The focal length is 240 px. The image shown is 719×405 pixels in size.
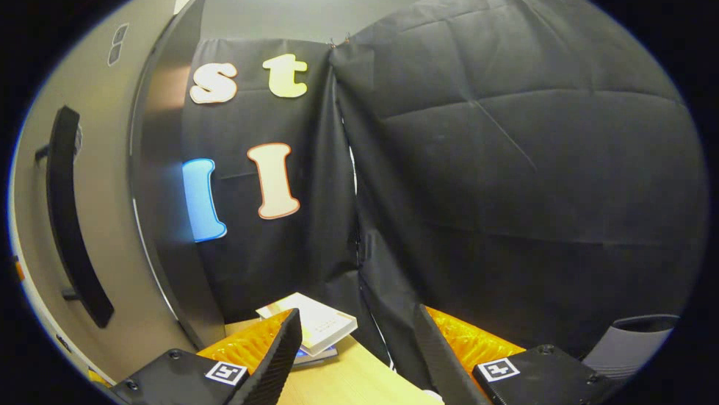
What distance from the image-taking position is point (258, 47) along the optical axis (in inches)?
28.71

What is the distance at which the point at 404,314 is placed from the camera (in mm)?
705

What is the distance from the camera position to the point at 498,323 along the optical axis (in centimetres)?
44.8

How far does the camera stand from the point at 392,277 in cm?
76.5

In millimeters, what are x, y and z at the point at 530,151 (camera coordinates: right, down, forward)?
(366, -129, 392)

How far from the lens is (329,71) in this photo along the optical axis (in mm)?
903

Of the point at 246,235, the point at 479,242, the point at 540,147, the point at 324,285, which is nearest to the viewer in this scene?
the point at 540,147

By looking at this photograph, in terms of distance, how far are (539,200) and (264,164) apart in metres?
0.80

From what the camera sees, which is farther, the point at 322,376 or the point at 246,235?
the point at 246,235

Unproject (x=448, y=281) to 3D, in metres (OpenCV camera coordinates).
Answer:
(0.248, 0.245, 0.582)

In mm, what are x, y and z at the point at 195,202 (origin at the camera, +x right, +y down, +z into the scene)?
(-478, -7, 562)

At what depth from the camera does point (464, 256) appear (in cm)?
53.8

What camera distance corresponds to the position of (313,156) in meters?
0.86

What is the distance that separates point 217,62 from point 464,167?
971 millimetres

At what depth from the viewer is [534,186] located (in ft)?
1.29

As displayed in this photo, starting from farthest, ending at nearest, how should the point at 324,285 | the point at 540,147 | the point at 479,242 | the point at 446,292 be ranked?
1. the point at 324,285
2. the point at 446,292
3. the point at 479,242
4. the point at 540,147

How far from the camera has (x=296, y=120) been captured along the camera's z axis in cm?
82.1

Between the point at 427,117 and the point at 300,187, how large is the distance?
0.51m

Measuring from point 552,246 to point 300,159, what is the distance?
82.8 centimetres

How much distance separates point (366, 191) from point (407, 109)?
356mm

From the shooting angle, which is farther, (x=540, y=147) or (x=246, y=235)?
(x=246, y=235)

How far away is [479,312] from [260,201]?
76.3 cm
